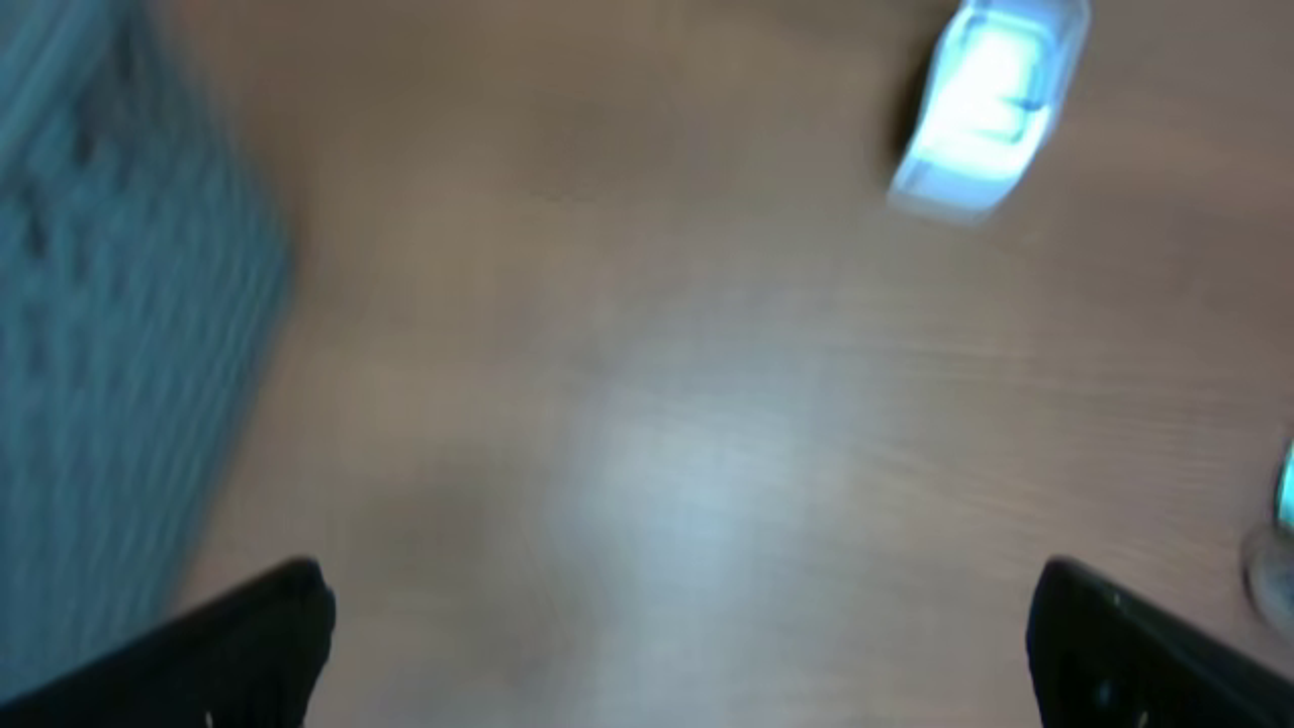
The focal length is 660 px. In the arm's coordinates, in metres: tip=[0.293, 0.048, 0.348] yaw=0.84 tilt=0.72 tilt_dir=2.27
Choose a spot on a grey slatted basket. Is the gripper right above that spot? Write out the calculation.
Grey slatted basket: pixel (142, 233)
Where the gripper would land: (578, 552)
Offset right in the image ≈ -0.190 m
Offset up in the image ≈ 0.128 m
Image right, in the arm's axes = (cos(yaw), sin(yaw)) = (cos(0.84), sin(0.84)) = (0.667, 0.745)
Image up, in the arm's axes = (-sin(yaw), cos(yaw)) = (-0.745, 0.667)
Move = offset right × image right + offset up × image up = -0.190 × (0.667, 0.745) + 0.128 × (-0.745, 0.667) = (-0.222, -0.056) m
New position = tip + move = (0.293, 0.048) + (-0.222, -0.056) = (0.071, -0.008) m
Distance to move = √((-0.222)² + (-0.056)²) = 0.229 m
Lined up (within 0.02 m)? 0.229 ≥ 0.02, so no
